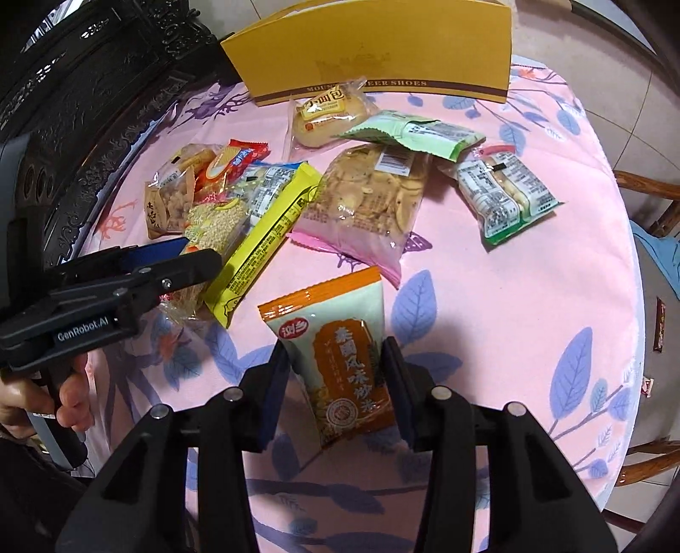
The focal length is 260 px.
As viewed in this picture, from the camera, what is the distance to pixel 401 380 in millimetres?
86

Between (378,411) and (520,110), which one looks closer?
(378,411)

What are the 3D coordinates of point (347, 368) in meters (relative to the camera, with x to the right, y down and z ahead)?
(0.004, 0.040, 0.113)

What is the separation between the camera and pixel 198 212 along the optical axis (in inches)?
7.78

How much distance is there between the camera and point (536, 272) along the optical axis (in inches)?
5.10

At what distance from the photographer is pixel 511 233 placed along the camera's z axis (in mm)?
143

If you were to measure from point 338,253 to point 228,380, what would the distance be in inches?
4.52

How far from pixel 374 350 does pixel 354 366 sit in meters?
0.01

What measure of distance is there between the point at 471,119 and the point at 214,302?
271mm

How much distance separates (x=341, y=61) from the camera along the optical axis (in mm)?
210

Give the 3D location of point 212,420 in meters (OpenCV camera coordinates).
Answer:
(-0.037, 0.041, 0.062)

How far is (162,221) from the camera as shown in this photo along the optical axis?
219 millimetres

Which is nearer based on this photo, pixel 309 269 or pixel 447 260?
pixel 447 260

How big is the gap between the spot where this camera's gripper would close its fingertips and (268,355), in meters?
0.05

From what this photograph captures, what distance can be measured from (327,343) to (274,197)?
130mm

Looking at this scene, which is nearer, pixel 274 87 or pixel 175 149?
pixel 274 87

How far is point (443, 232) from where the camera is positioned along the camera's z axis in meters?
0.16

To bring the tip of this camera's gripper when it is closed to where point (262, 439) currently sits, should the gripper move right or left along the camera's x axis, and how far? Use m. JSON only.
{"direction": "left", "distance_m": 0.024}

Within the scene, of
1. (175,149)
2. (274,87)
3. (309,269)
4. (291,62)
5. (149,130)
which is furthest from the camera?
(149,130)

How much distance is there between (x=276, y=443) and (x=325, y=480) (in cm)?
3.8

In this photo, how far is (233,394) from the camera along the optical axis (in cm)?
7.5

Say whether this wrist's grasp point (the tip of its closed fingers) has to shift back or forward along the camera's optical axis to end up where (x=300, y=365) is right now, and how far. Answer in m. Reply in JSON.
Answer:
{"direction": "back", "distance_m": 0.018}

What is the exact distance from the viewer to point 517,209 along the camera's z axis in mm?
130

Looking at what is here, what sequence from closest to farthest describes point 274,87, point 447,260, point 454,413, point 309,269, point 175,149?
point 454,413 < point 447,260 < point 309,269 < point 274,87 < point 175,149

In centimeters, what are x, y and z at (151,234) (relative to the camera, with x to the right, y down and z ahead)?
(-21.2, -5.0, 23.9)

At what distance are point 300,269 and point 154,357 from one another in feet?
0.52

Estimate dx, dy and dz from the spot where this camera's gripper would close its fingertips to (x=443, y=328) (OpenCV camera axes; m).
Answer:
(0.058, -0.009, 0.008)
